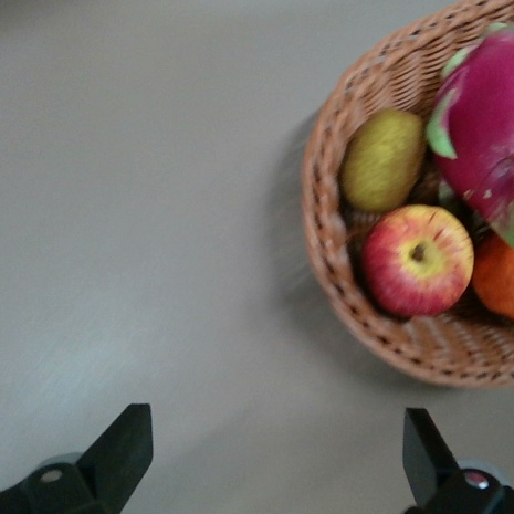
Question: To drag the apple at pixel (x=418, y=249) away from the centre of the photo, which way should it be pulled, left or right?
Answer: Right

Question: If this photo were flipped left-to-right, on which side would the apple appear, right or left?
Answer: Left

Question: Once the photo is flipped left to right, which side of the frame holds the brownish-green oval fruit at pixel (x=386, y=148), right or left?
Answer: Left

